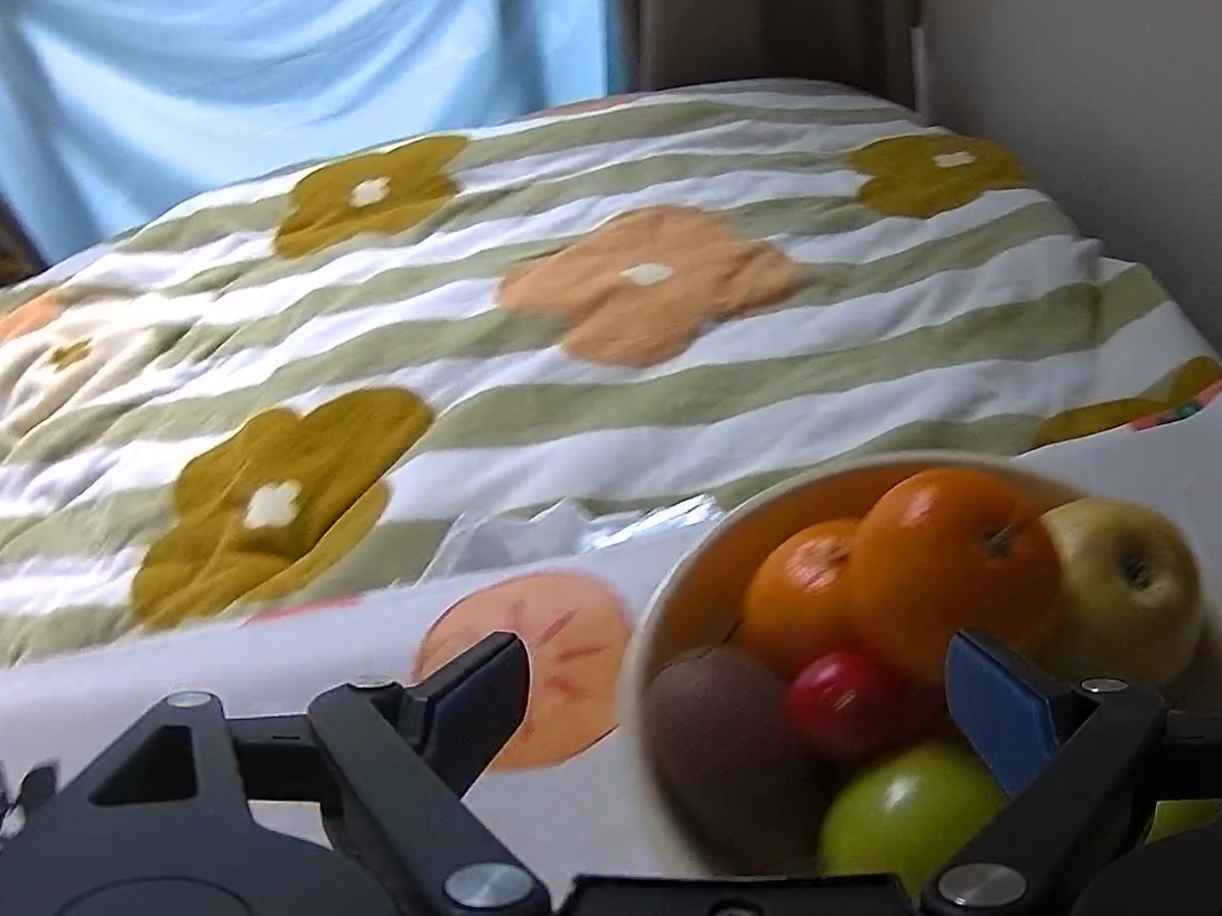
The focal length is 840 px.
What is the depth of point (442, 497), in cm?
58.4
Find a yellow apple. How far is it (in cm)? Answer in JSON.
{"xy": [1132, 582], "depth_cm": 22.0}
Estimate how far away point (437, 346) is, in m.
0.734
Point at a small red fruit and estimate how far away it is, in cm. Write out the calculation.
Pixel: (841, 689)
Edges: (816, 749), (894, 671)
Size in pixels = √((894 - 816)² + (749 - 671)²) = 110 px
Actual size ≈ 2.8 cm
Depth = focal length × actual size / size in pixels = 840 × 2.8 / 110 = 21.4 cm
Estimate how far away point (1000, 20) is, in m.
1.081
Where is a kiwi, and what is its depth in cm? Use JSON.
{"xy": [729, 739], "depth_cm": 21.2}
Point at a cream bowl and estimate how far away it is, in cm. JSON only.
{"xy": [653, 666], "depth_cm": 24.4}
